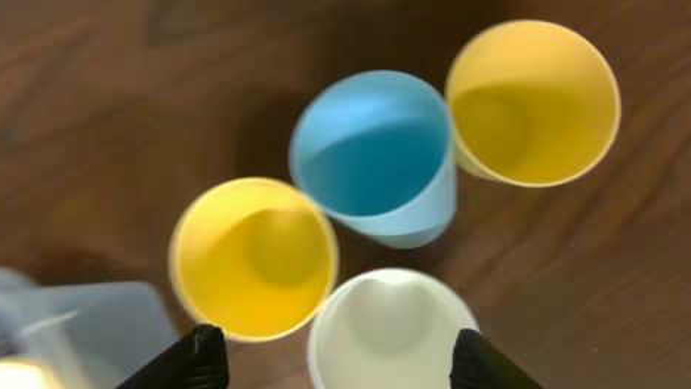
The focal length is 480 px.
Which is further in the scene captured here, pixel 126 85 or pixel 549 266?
pixel 126 85

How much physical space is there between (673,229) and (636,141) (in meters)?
0.057

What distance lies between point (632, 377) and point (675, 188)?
116 millimetres

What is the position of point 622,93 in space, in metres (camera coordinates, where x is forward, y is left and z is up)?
(0.295, -0.169, 0.062)

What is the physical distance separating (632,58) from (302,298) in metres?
0.246

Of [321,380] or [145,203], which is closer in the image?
[321,380]

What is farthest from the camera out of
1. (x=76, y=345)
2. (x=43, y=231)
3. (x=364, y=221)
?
(x=43, y=231)

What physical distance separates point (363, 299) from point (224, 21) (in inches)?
7.94

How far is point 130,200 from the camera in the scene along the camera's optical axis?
313mm

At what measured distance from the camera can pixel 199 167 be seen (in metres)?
0.311

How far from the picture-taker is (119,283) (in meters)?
0.311

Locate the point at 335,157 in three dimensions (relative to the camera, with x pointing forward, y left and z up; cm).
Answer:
(25.7, 0.6, 2.0)

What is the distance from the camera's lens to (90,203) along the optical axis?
315 millimetres

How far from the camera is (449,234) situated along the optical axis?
0.299 meters

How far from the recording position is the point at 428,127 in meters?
0.244

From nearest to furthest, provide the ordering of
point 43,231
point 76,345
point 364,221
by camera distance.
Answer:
point 364,221, point 76,345, point 43,231

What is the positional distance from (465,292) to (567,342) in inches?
2.63

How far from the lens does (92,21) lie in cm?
32.0

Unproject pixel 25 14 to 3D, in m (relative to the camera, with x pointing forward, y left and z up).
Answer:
(0.324, 0.222, 0.125)

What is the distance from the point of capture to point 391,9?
307 millimetres

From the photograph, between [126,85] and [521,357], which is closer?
[521,357]

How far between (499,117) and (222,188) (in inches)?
6.91

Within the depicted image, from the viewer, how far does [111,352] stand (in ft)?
0.962
